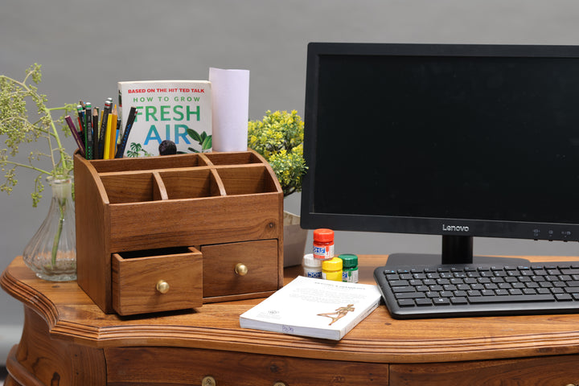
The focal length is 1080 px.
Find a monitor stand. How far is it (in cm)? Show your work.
Position in the image: (453, 256)
Opposite edges: (389, 256), (526, 259)
Size in pixels = √((526 - 389)² + (259 - 256)²) = 137 px
Physical size ≈ 20.3 cm
Depth = focal length · physical size / size in pixels = 1080 · 20.3 / 137 = 160.0 cm
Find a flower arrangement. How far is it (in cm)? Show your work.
Position in the image: (281, 146)
Opposite edges: (268, 110), (297, 190)
Size in pixels = √((297 - 268)² + (190 - 110)²) = 85 px
Physical size ≈ 13.1 cm
Depth = focal length · physical size / size in pixels = 1080 · 13.1 / 85 = 166.4 cm
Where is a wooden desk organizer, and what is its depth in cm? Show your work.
Position in the image: (177, 230)
Opposite edges: (77, 236), (281, 223)
Size in pixels = √((281 - 77)² + (236 - 223)²) = 204 px
Physical size ≈ 28.1 cm
Depth = focal length · physical size / size in pixels = 1080 · 28.1 / 204 = 148.8 cm
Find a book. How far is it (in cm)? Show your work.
Position in the image: (314, 308)
Opposite edges: (240, 318), (379, 300)
Size in pixels = √((379 - 240)² + (318 - 300)²) = 140 px
Physical size ≈ 18.5 cm
Depth = focal length · physical size / size in pixels = 1080 · 18.5 / 140 = 142.7 cm
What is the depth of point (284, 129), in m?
1.66
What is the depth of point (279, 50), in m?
2.17
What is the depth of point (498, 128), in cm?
152.8
